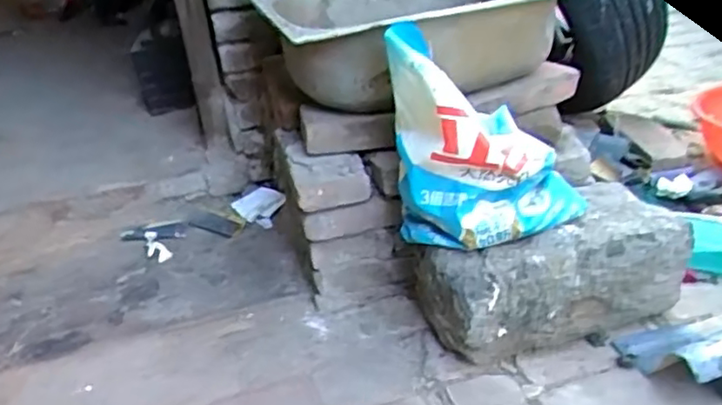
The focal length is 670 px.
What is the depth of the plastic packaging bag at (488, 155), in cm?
90.4
